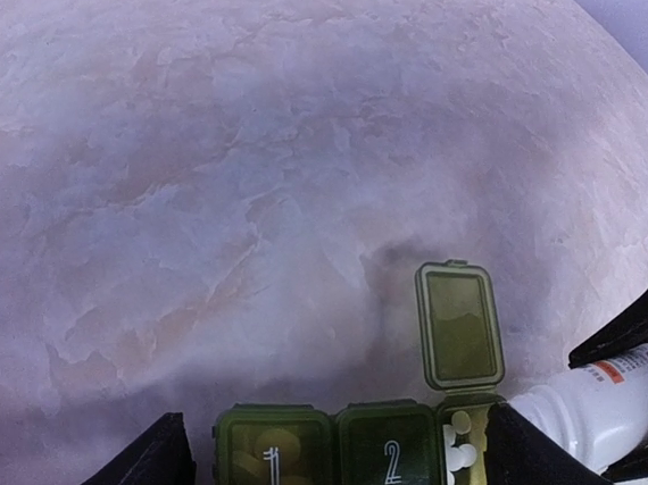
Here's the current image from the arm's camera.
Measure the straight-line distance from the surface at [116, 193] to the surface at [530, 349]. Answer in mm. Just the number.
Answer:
169
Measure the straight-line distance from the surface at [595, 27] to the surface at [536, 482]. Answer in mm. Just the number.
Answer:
547
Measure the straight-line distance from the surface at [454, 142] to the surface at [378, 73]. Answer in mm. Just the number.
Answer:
53
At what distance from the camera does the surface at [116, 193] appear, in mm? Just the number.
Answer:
129
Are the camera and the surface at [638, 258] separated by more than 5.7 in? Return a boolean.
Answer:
true
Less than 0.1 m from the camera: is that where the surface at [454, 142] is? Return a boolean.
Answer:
false
